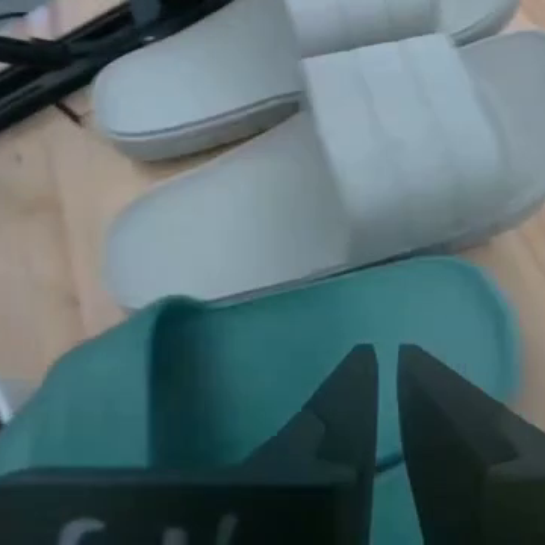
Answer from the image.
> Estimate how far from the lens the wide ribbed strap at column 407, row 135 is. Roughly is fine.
About 0.20 metres from the camera.
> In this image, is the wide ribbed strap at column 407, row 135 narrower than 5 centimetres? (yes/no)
no
